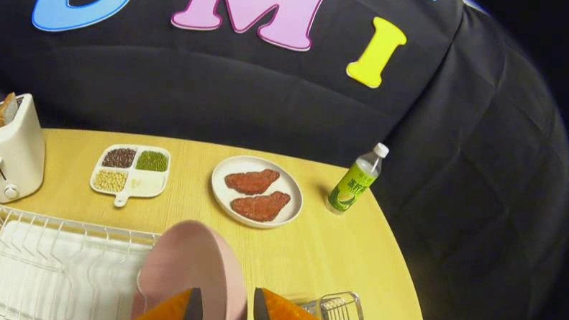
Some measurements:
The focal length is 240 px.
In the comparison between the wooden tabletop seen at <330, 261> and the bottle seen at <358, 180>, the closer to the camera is the wooden tabletop.
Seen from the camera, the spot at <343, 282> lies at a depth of 15 inches.
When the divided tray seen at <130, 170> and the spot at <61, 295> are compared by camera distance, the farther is the divided tray seen at <130, 170>.
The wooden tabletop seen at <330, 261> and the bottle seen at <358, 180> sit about 8 inches from each other.
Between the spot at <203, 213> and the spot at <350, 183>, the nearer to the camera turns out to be the spot at <203, 213>.
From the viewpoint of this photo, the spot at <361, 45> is 23 inches away.
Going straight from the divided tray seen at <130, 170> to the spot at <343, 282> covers 19 inches.
